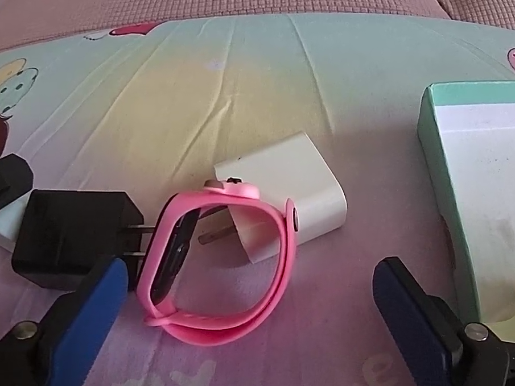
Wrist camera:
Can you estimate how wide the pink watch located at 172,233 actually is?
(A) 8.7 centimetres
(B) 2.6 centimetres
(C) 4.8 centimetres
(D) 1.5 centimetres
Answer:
C
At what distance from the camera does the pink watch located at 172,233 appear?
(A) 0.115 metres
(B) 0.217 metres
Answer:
A
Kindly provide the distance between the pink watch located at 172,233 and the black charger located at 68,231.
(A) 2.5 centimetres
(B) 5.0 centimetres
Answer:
B
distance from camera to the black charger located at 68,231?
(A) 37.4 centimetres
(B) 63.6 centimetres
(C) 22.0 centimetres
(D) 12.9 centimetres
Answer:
D
